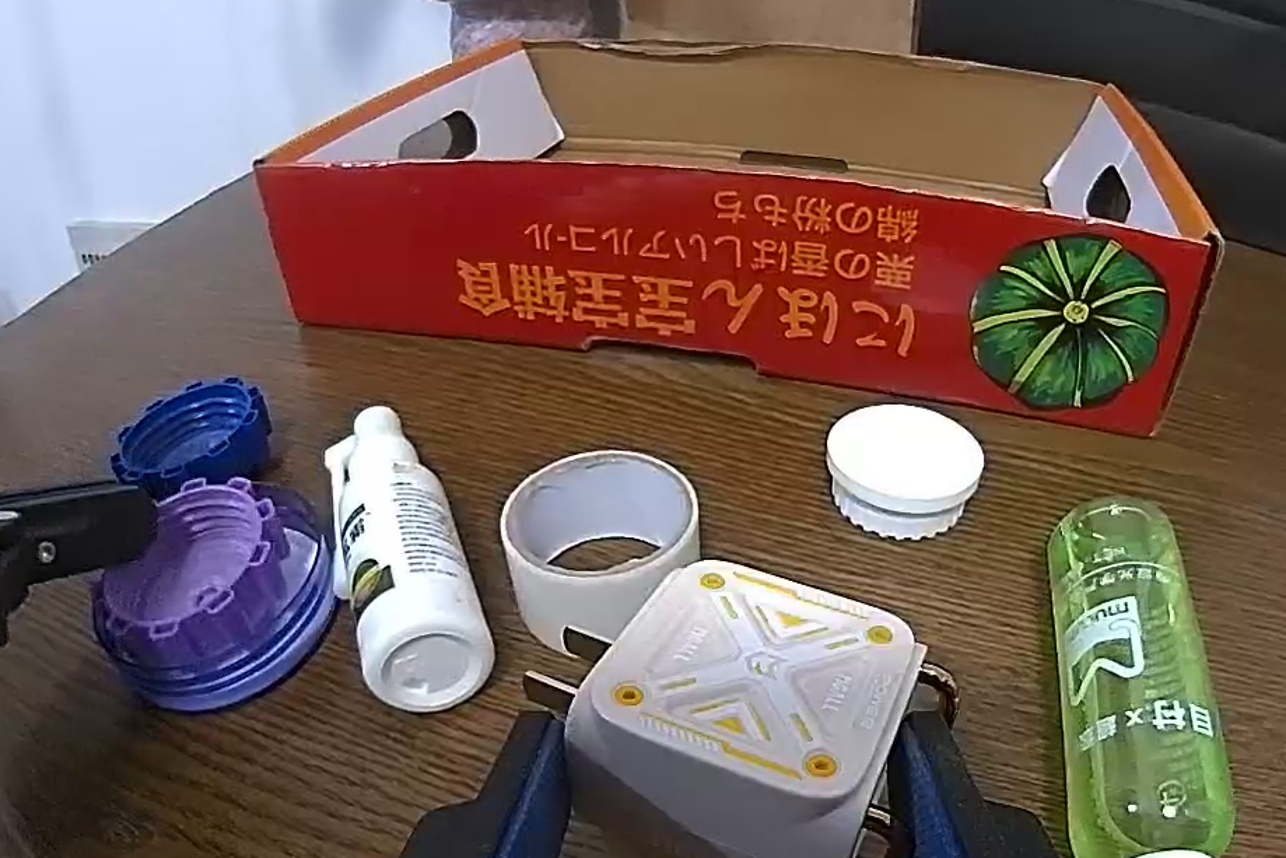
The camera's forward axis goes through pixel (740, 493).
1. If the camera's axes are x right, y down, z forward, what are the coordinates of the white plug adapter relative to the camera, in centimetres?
(0.0, 2.9, 10.8)
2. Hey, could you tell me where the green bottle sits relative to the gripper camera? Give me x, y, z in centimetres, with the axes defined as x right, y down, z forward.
(7.2, 4.0, 13.5)
